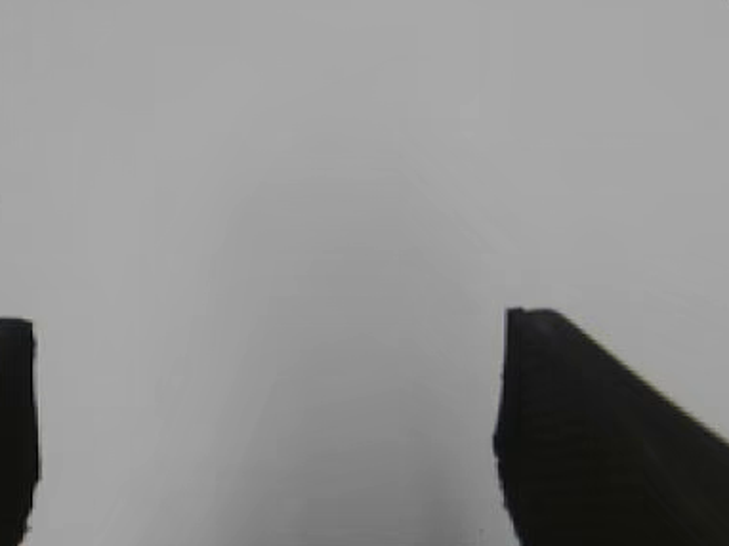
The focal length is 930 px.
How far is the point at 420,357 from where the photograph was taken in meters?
0.373

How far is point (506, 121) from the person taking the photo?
1.422 feet

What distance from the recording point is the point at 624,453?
89mm

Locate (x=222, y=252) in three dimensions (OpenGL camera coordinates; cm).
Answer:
(-6.0, 0.8, -39.0)

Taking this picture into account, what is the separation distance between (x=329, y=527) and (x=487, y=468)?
62mm

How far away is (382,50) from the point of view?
1.476ft

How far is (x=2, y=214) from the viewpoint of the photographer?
1.281 ft

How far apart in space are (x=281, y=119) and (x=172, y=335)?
0.383 ft

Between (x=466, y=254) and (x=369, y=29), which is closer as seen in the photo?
(x=466, y=254)

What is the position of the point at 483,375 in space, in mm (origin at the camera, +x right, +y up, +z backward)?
(45, -39, -372)

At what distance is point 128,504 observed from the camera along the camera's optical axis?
337 mm

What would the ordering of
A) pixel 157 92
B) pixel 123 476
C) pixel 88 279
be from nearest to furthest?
1. pixel 123 476
2. pixel 88 279
3. pixel 157 92

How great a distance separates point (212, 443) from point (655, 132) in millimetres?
242

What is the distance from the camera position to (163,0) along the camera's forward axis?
0.457 metres

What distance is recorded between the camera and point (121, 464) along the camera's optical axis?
1.128 ft

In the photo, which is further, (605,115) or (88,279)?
(605,115)

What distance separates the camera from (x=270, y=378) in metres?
0.364

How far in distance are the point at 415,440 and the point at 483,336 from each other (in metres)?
0.051

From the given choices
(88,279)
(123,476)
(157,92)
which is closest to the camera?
(123,476)

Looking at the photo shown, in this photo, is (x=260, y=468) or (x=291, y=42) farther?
(x=291, y=42)

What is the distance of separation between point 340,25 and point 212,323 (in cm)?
17.2

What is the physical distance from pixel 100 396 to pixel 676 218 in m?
0.250

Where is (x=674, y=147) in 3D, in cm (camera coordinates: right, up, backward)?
(13.8, 5.7, -43.2)
